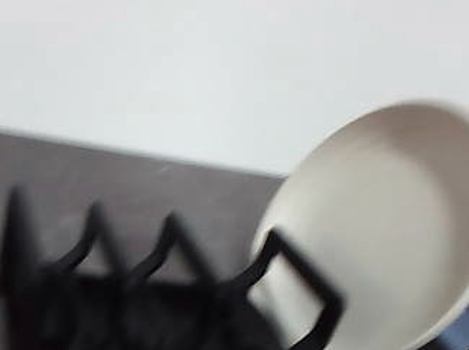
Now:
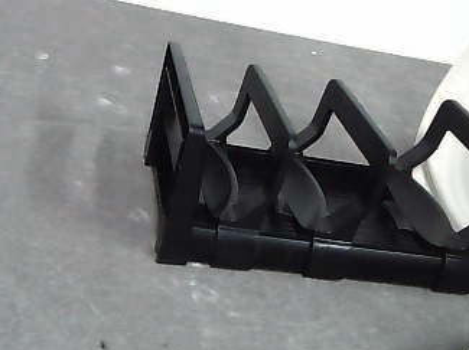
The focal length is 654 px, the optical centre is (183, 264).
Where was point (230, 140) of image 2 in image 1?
[77, 271]
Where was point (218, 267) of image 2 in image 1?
out of view
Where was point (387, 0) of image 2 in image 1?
[223, 126]
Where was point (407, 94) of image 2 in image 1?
[249, 208]
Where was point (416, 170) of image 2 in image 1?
[253, 287]
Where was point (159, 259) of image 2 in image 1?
out of view
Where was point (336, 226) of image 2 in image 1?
out of view
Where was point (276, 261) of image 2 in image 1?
out of view
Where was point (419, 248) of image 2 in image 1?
out of view
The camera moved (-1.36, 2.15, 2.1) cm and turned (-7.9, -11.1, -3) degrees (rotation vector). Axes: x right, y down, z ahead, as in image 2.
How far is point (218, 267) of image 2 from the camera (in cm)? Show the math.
In image 1: out of view, so can't triangulate
Depth ≈ 36.1 cm
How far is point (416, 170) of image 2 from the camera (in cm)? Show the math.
In image 1: (253, 287)
Lens distortion: small
Without the rotation = (253, 287) rotated by (7.9, 11.1, 3) degrees = (387, 203)
Disparity in y = 203 − 170 = 33 px
Pixels from centre = 203 − 264 = -61 px
Depth = (focal length × move down − pixels from centre × move ahead) ÷ disparity = (654 × 2.15 − (-61) × 2.1) ÷ 33 = (1406.1 − (-128.1)) ÷ 33 = 1534.2 ÷ 33 = 46.5 cm
